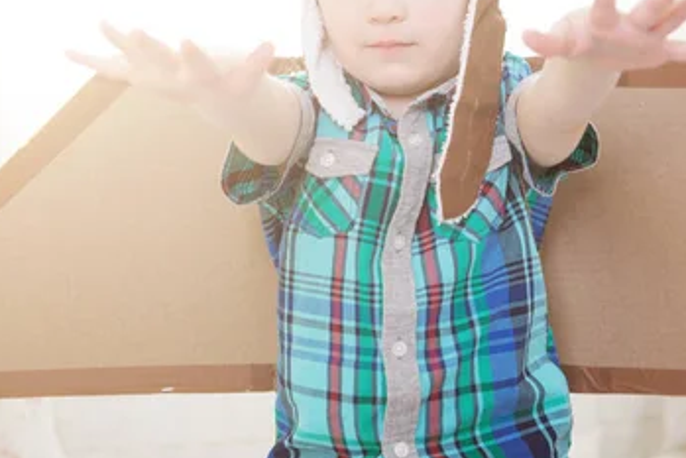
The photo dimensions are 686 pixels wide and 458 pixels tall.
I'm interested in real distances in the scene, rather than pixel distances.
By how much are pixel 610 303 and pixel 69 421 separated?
0.96 metres

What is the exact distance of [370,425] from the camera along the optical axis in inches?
37.1

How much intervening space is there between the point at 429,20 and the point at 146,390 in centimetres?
46

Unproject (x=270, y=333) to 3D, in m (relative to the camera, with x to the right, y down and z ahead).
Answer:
(-0.07, 0.10, 1.09)

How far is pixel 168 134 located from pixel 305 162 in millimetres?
180

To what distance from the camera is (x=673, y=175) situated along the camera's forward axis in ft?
3.47

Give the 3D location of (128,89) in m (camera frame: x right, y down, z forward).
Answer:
(-0.21, -0.13, 1.08)

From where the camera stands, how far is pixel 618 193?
3.50 feet

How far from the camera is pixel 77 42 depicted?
5.08 ft

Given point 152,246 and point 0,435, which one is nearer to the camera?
point 152,246

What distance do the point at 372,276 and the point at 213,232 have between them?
22cm

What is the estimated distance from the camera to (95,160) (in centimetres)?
107

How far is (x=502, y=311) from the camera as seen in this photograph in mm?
960

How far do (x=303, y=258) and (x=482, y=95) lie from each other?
211mm

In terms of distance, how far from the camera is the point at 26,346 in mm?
1084

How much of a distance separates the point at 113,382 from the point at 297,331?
0.22 metres

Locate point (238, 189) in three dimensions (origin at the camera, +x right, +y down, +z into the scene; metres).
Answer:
(-0.09, -0.03, 0.96)

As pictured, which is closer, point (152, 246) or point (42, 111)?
point (152, 246)

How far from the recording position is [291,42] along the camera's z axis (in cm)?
154

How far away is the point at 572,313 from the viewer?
1079 mm

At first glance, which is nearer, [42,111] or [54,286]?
[54,286]
